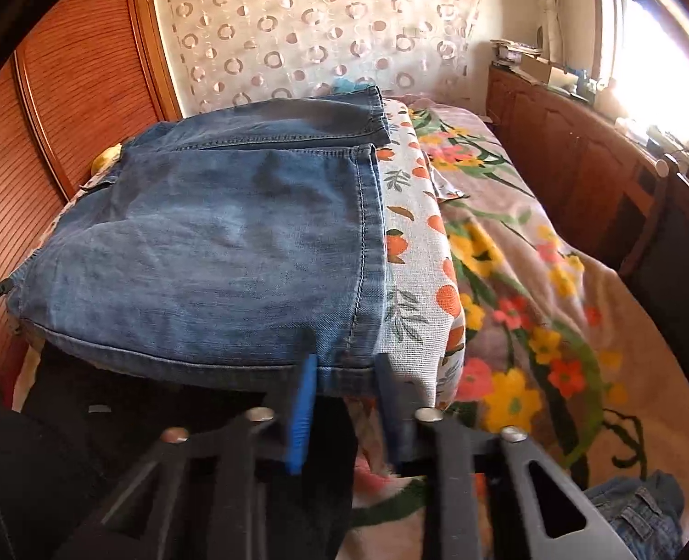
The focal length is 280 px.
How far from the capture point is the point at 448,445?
61 millimetres

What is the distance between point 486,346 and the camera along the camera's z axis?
35.0cm

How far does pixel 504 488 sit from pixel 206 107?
256.6cm

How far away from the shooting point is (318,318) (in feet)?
0.385

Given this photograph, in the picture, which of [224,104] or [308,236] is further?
[224,104]

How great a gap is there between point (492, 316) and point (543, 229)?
29.9 centimetres

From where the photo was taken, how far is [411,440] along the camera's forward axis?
0.066m

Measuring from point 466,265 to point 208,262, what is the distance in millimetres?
417

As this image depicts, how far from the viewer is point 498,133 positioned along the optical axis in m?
1.556

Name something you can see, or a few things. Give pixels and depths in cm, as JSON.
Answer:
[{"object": "floral blanket", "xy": [529, 297], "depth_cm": 38.5}]

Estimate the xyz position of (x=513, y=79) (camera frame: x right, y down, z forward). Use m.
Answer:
(1.033, -1.252, 1.200)

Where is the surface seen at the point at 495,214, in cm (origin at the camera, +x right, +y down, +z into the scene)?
(33.0, -14.5, 55.2)

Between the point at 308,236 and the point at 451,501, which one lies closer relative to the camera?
the point at 451,501

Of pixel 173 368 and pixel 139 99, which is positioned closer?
pixel 173 368

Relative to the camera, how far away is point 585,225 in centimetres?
87.5

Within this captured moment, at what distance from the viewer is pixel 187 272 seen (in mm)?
140

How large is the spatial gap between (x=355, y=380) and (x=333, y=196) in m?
0.116

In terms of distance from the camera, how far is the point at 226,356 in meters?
0.112
